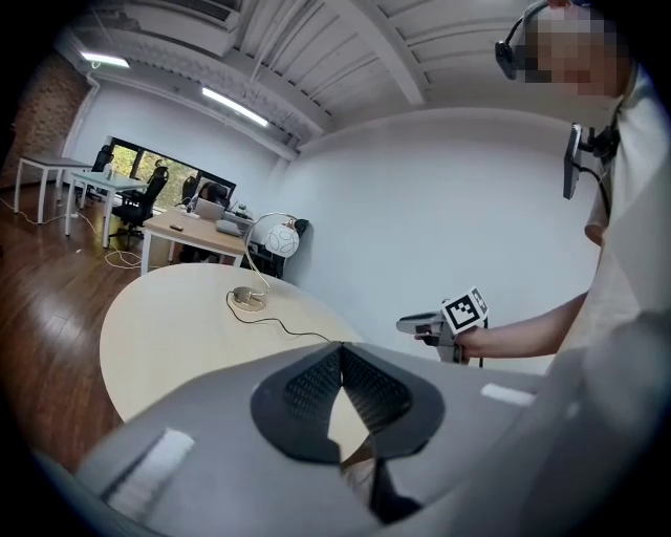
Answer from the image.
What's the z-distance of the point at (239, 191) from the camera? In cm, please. 305
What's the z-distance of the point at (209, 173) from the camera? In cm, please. 252
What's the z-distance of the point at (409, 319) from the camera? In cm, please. 35
